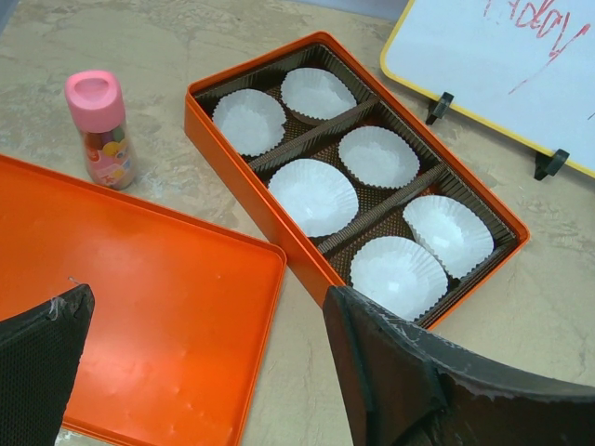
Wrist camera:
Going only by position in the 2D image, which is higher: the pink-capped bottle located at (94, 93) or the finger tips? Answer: the pink-capped bottle located at (94, 93)
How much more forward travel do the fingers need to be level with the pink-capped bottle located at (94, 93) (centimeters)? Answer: about 19.7 centimeters
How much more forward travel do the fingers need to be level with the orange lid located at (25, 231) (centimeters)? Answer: about 16.5 centimeters
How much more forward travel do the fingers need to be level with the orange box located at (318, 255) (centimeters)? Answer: about 12.8 centimeters
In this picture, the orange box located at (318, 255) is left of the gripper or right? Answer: right
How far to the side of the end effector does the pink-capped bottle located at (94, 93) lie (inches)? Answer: 4.0 inches to the left
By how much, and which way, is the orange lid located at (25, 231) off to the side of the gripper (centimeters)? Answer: 19.1 centimeters to the left
